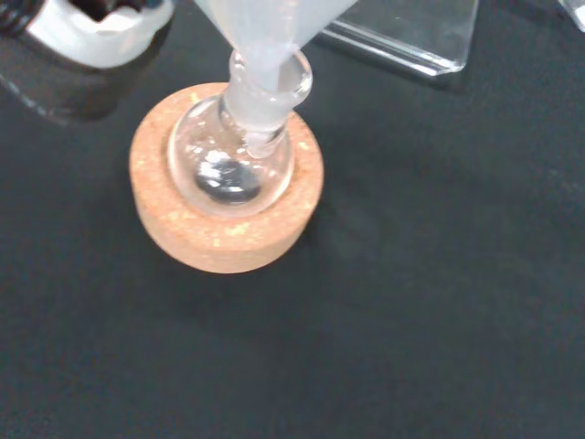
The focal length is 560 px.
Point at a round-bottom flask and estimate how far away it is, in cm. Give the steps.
Position in the image: (230, 151)
Edges: (182, 117), (288, 140)
Span in the image = √((288 − 182)² + (140 − 117)²) = 108 px
Physical span ≈ 4.2 cm
Distance from the camera = focal length × physical span ÷ span in the image = 560 × 4.2 ÷ 108 = 21.8 cm
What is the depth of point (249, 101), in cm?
17.7
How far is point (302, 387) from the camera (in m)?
0.227
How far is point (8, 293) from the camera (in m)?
0.219
